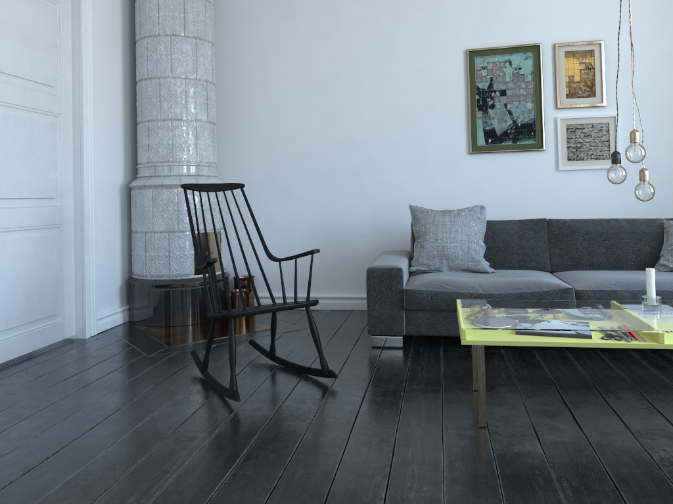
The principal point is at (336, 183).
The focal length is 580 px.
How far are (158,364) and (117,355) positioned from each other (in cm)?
37

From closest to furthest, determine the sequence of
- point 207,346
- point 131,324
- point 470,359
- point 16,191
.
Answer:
point 207,346 → point 470,359 → point 16,191 → point 131,324

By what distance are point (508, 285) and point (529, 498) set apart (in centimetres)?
175

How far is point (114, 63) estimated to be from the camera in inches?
170

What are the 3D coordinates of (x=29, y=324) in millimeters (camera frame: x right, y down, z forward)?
(-1833, 845, 3453)

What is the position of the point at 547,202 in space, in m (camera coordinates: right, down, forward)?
(1.59, 0.15, 4.38)

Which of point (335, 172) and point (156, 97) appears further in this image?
point (335, 172)

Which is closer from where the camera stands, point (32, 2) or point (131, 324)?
point (32, 2)

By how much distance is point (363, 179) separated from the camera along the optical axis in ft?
15.2

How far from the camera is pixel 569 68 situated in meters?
4.37

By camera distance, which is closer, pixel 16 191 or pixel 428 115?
pixel 16 191

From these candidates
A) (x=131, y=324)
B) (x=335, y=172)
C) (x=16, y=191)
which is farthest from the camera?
(x=335, y=172)

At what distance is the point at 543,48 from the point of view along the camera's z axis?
4.41 m

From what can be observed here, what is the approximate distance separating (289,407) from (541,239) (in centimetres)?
229

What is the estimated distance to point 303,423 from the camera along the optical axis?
7.60 feet

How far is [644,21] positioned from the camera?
169 inches

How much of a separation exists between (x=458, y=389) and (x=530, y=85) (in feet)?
8.53

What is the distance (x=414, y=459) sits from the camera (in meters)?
1.98

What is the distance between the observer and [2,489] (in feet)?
6.04

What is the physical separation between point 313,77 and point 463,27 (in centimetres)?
125

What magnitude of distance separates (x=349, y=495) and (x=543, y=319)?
8247 millimetres

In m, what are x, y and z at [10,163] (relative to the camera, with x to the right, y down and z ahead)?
(-1.87, -0.11, 3.33)

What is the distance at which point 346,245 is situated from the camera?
15.2ft
